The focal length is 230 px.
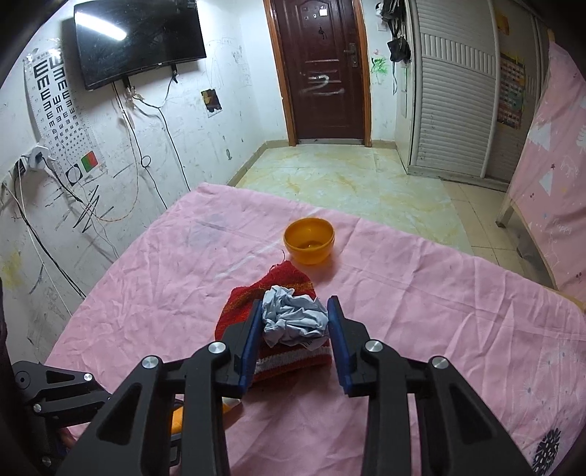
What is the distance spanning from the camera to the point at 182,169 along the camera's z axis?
3.996ft

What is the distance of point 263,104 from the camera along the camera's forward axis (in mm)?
2021

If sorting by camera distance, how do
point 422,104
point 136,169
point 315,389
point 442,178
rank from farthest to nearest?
point 442,178 > point 422,104 > point 136,169 > point 315,389

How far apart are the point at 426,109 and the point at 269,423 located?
1883mm

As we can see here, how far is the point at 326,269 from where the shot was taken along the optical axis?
0.584ft

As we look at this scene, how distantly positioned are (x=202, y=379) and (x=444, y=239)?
4.690 feet

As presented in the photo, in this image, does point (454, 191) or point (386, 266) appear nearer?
point (386, 266)

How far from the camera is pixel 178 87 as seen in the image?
0.98 m

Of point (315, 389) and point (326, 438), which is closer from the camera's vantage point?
point (326, 438)

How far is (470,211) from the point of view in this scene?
1.27 m

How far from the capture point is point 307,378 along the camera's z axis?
0.400 ft

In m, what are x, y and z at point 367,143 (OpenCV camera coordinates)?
(0.773, -1.123, 2.094)

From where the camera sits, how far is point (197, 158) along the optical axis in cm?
133.2

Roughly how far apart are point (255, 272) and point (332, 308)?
0.09 m

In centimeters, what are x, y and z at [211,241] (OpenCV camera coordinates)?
(-8.4, -0.9, 21.9)

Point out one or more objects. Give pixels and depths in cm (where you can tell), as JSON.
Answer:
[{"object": "orange bowl", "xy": [310, 240], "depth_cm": 18.7}, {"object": "pink patterned sheet", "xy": [549, 164]}, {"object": "crumpled grey-blue paper ball", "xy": [295, 321], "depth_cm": 10.7}, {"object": "wrinkled pink cloth", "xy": [439, 311], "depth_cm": 13.5}, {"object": "tiled floor", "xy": [348, 182], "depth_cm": 166.1}]

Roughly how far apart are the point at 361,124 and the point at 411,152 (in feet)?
2.44

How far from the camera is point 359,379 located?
0.216 feet
